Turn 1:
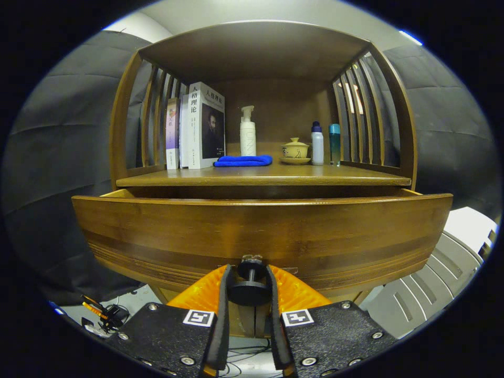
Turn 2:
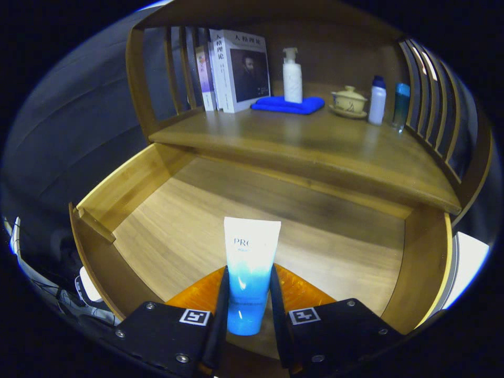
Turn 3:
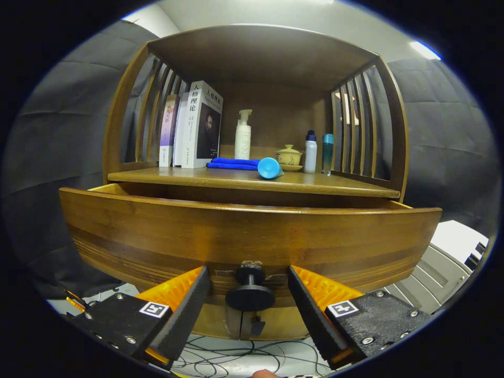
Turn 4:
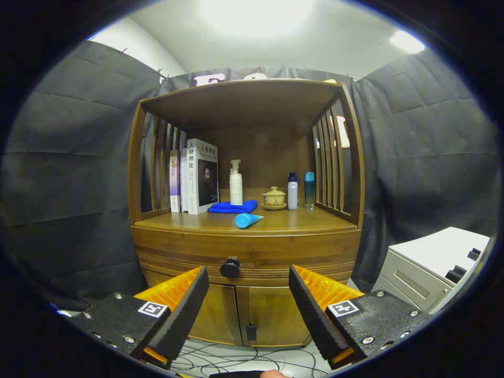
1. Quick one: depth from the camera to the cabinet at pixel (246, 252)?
Around 311 millimetres.
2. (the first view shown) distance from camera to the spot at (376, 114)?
Around 274 millimetres.
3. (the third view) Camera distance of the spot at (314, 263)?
Around 138 millimetres.
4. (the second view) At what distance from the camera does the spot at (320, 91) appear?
Around 365 millimetres.
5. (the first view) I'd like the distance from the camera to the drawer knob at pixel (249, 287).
Around 95 millimetres.
